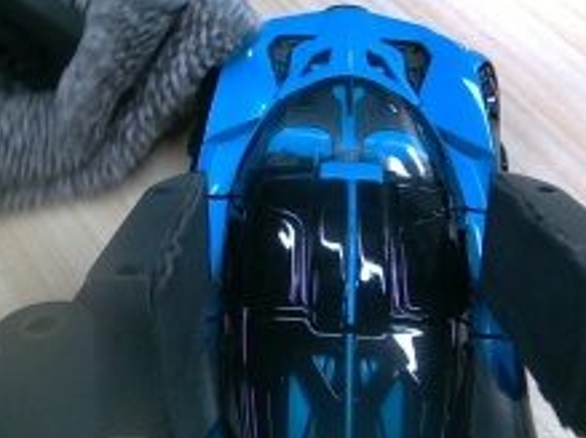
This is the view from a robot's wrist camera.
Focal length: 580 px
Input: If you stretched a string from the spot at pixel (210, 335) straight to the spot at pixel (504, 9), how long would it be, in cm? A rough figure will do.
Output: 13 cm.
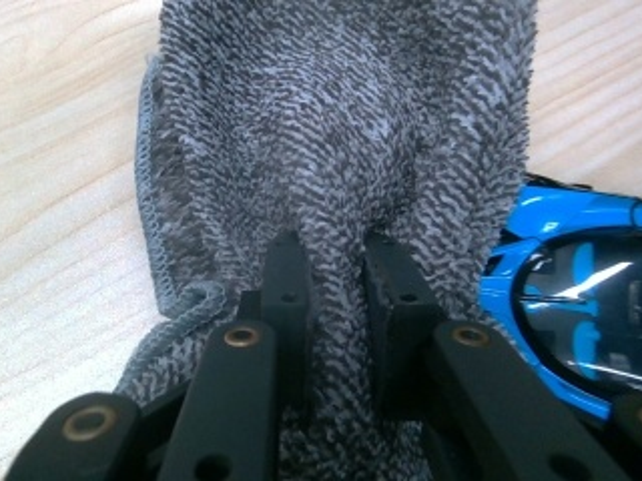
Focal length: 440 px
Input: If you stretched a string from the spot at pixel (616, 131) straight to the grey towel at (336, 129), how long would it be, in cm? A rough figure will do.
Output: 11 cm.
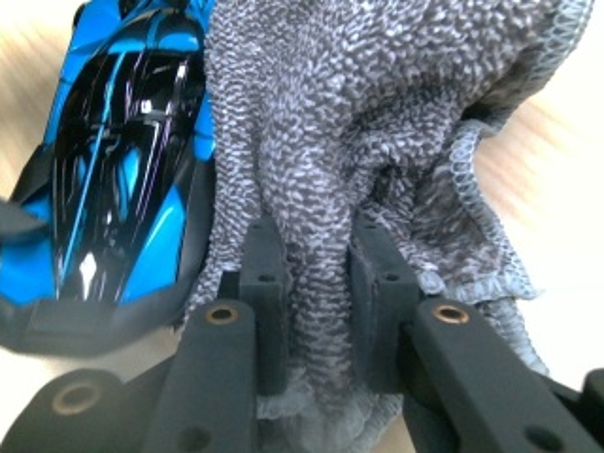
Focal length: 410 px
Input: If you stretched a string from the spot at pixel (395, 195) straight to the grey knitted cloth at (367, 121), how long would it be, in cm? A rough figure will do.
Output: 2 cm.
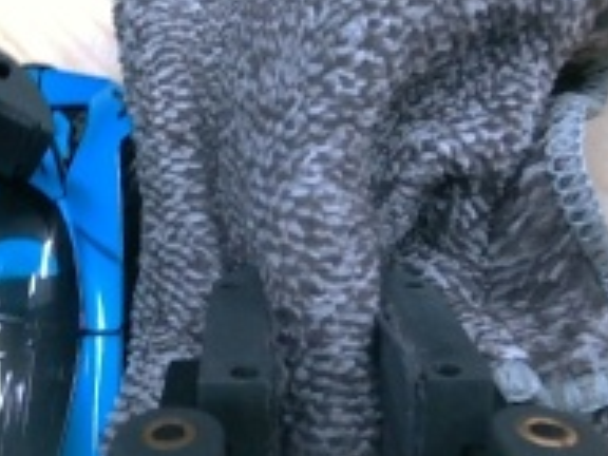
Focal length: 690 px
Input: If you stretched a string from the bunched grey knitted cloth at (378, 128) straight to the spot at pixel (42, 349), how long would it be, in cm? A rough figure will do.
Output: 6 cm.
